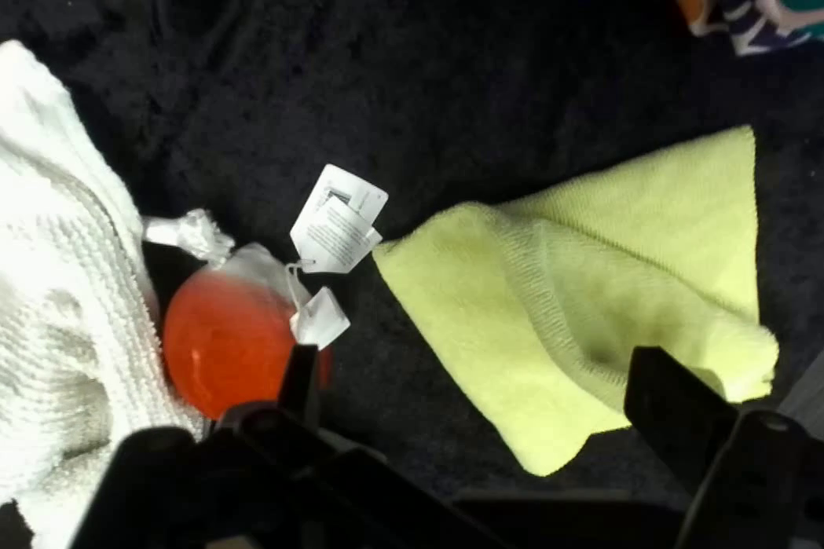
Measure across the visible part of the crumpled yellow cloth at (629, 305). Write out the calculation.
True size ≈ 15.3 cm
Edge pixels: (438, 358), (756, 270)
Apparent size = √((756 − 438)² + (358 − 270)²) = 330 px
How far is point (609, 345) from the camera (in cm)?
26.1
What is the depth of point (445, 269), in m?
0.26
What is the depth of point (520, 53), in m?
0.23
